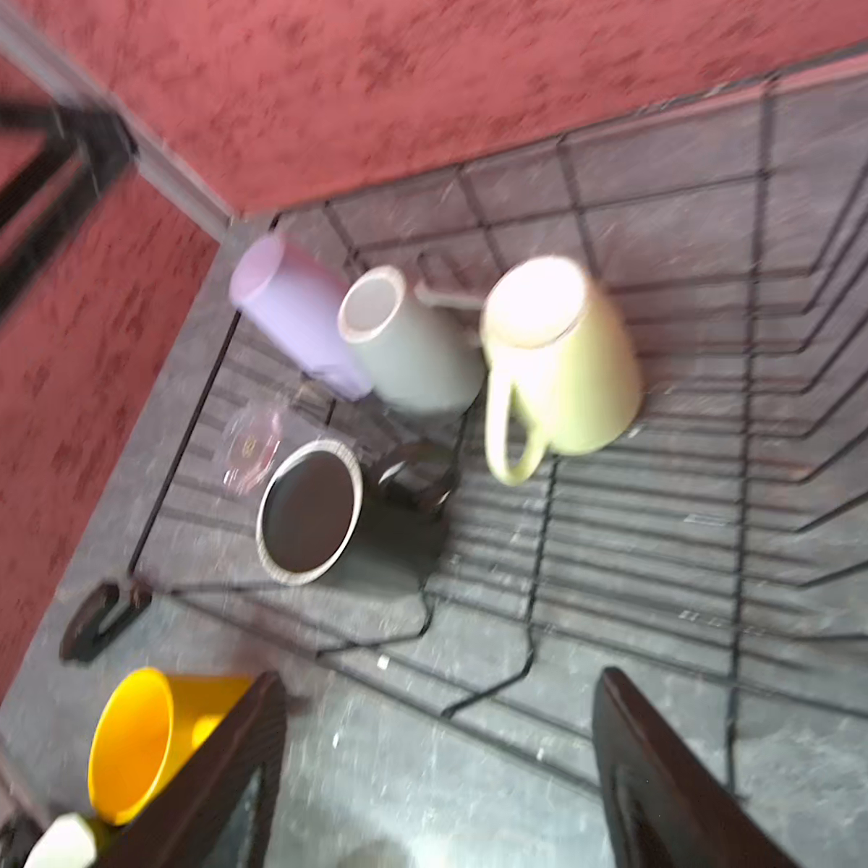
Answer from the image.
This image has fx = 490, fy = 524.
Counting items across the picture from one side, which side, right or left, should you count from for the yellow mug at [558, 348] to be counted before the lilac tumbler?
Right
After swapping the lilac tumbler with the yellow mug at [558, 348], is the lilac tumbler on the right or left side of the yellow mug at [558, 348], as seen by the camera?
Right
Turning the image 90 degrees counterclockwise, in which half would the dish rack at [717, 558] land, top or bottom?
Top
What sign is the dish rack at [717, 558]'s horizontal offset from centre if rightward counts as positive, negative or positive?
Positive
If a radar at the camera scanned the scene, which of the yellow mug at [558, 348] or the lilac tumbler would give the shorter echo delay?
The yellow mug
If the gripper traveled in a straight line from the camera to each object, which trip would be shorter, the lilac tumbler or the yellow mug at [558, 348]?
The yellow mug
